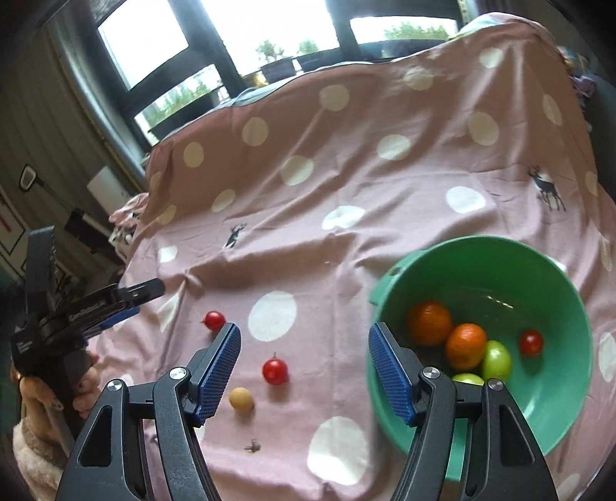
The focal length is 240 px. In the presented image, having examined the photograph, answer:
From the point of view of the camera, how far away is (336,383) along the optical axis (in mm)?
200

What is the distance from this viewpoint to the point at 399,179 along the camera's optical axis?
1.217 ft

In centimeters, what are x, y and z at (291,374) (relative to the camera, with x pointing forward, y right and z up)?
(23.7, -1.7, -11.8)

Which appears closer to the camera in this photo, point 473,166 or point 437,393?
point 437,393

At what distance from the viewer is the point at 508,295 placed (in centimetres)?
18.0

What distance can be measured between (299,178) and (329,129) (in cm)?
12.9

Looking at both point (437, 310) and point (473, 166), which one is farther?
point (473, 166)

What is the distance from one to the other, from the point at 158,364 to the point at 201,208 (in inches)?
15.70

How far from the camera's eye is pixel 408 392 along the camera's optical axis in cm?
6.7

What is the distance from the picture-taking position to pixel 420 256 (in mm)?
187

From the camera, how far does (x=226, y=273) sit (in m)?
0.35

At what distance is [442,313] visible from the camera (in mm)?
187

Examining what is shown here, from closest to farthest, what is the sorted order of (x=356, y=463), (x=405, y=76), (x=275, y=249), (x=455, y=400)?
(x=455, y=400), (x=356, y=463), (x=275, y=249), (x=405, y=76)

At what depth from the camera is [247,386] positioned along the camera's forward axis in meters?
0.24

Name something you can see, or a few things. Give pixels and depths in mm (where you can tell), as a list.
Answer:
- green bowl (569, 292)
- red tomato (531, 343)
- yellow fruit (240, 399): 215 mm

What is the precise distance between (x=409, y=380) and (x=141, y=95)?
59.50 inches

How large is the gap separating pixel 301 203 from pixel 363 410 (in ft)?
1.07

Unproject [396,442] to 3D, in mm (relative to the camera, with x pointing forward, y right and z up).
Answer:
(106, 54, -107)
